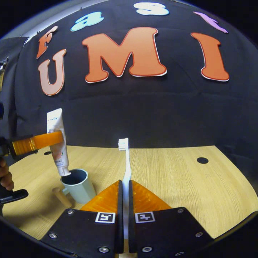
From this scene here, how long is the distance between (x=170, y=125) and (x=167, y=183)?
290 millimetres

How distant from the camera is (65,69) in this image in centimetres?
47.7

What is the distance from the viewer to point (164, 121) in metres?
0.491

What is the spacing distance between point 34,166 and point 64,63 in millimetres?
639

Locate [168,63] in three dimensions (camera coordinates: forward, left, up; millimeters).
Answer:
(376, -162, 302)

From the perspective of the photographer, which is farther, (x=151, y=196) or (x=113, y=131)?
(x=113, y=131)

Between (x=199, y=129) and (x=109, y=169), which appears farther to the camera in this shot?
(x=199, y=129)

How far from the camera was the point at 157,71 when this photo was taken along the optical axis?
1.320ft

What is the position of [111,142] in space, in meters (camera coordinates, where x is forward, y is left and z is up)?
(0.601, 0.092, -0.081)

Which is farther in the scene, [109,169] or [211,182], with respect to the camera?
[109,169]

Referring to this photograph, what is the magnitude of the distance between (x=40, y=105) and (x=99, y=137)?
52.0 cm

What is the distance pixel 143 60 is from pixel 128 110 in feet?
0.873

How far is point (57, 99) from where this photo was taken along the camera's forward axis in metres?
0.563

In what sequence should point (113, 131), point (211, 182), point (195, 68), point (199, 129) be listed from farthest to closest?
point (113, 131) → point (199, 129) → point (195, 68) → point (211, 182)

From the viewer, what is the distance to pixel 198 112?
0.434m

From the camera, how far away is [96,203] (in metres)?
0.080

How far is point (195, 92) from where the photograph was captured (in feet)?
1.316

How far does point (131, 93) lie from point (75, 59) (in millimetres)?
369

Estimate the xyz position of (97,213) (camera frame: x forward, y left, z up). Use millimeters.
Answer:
(59, 22, -69)

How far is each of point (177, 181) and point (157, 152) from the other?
0.218 meters

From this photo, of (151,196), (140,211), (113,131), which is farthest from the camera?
(113,131)

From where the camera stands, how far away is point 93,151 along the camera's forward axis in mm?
571

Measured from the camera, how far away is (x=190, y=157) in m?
0.430
